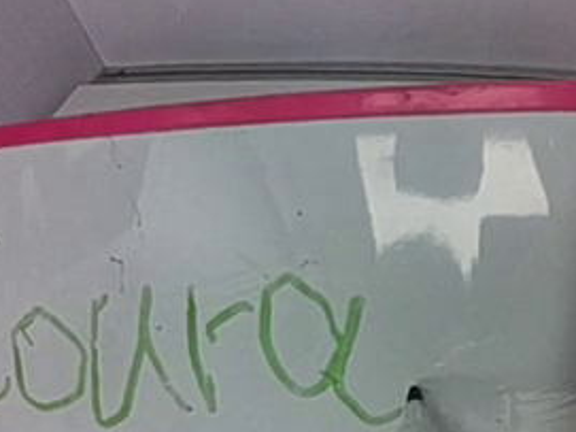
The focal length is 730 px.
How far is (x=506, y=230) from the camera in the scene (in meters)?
0.14

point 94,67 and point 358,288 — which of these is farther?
point 94,67

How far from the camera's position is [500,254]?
0.453 feet

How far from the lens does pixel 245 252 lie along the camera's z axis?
160 millimetres

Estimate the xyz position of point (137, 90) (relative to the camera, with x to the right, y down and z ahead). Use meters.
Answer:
(-0.157, -0.129, 0.742)

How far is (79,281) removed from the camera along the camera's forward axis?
0.18 meters

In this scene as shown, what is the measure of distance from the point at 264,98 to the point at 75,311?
75 mm

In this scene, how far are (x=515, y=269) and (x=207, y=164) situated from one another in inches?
2.73

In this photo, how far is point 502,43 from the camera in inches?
21.80

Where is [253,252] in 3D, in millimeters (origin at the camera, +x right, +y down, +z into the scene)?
(-7, 8, 160)

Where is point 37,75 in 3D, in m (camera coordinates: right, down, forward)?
(-0.276, -0.153, 0.764)

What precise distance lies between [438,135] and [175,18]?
0.63m

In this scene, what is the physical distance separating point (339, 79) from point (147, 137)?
0.49 metres

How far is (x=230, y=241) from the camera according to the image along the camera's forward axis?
0.16 m

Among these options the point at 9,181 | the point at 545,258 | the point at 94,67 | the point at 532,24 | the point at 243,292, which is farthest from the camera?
the point at 94,67

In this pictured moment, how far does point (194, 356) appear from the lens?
0.17m

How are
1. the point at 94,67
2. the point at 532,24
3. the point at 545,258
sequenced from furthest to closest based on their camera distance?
the point at 94,67, the point at 532,24, the point at 545,258

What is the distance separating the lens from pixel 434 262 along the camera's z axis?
0.14m

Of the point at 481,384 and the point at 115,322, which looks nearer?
the point at 481,384

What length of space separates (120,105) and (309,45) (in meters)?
0.21

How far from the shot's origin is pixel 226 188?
0.524ft

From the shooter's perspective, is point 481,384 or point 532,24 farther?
point 532,24

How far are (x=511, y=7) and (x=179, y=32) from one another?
35.4cm
